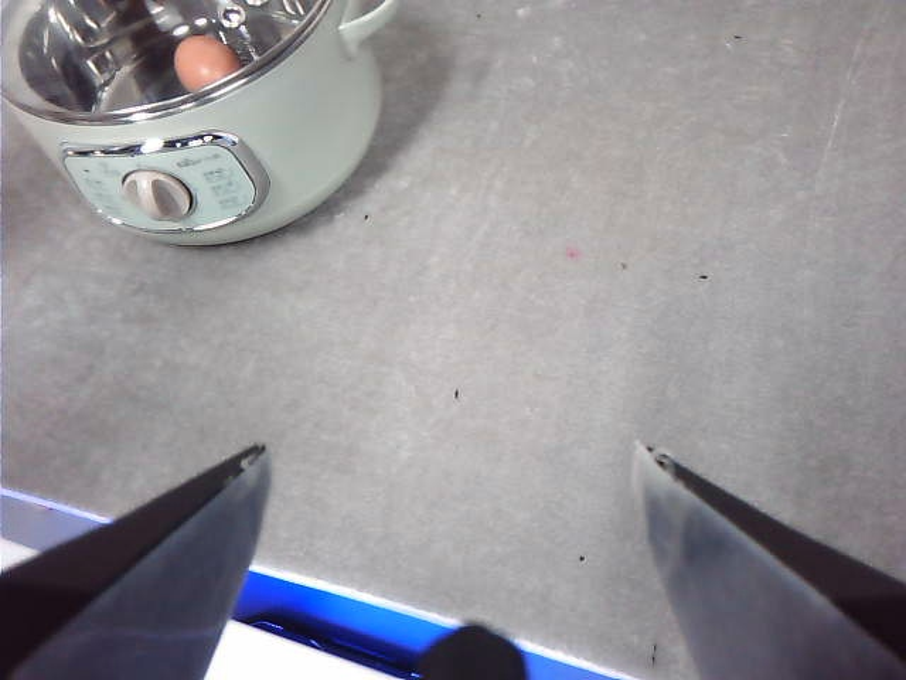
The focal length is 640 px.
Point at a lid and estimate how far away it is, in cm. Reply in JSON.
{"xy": [82, 60], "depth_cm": 44.6}
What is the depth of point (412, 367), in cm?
42.2
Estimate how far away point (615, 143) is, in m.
0.49
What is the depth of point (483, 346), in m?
0.42
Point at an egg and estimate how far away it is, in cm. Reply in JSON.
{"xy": [203, 60], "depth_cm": 45.4}
